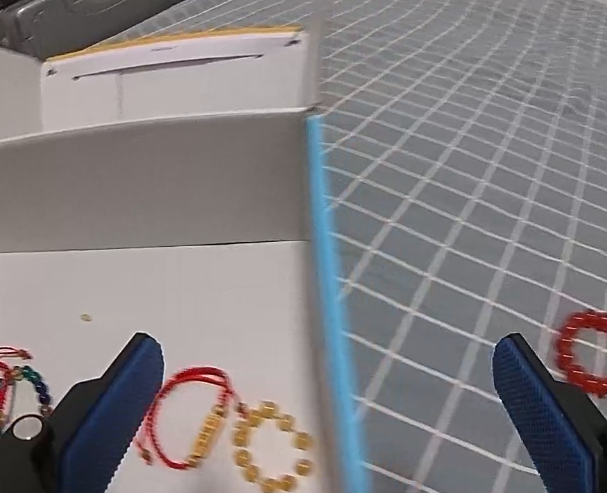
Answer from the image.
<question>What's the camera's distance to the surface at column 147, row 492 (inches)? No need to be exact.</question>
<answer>8in.</answer>
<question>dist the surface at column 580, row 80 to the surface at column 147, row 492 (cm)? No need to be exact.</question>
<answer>79cm.</answer>
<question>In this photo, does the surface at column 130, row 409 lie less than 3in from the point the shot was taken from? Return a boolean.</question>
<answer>False</answer>
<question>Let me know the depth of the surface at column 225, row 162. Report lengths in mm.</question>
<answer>273mm.</answer>
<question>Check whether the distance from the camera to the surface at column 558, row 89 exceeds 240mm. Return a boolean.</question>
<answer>True</answer>
